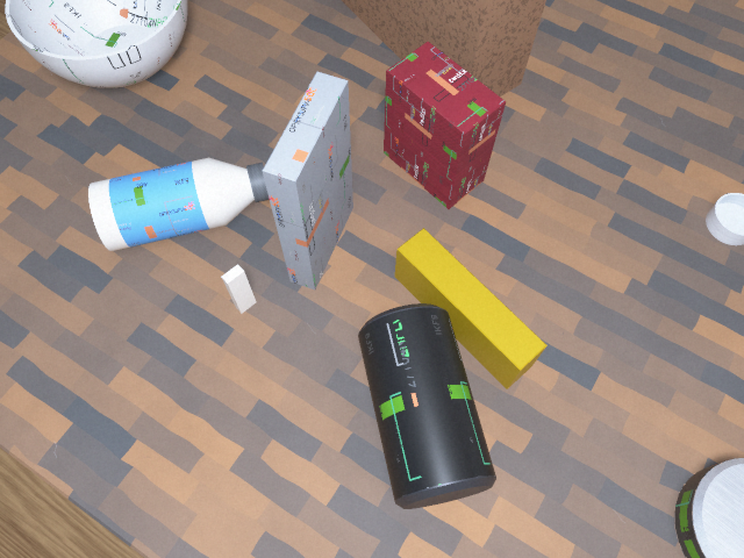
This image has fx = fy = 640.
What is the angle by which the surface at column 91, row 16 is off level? About 46°
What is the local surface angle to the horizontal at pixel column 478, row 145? About 90°
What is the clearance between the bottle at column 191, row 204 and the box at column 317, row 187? About 3.7 centimetres
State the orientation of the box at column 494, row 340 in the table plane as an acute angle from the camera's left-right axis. About 49°
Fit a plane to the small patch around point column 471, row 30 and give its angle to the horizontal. About 90°
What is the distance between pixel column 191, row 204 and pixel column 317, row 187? About 12.1 centimetres
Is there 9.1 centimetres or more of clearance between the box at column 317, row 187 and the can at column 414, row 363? No
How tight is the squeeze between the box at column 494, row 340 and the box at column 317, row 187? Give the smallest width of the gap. About 5.4 centimetres
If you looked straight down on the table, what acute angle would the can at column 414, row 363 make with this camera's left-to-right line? About 78°
